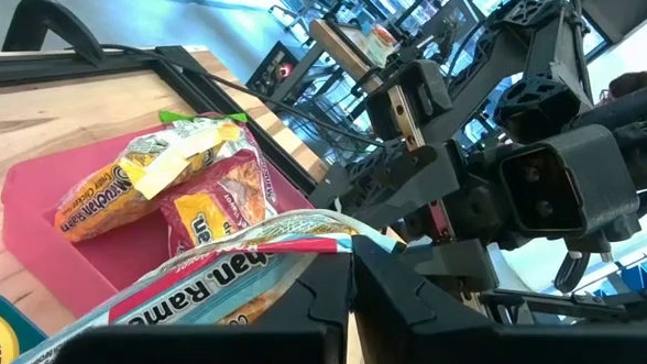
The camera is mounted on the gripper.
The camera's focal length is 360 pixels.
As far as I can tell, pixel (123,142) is 30.9 centimeters from the camera.
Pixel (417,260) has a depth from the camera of 19.4 centimeters.
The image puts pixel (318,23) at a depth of 168.3 centimeters.
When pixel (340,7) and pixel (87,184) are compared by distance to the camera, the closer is pixel (87,184).
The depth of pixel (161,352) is 3.5 centimeters.
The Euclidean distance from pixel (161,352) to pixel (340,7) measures 395.4 centimeters.
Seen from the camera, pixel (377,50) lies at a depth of 198.6 centimeters.
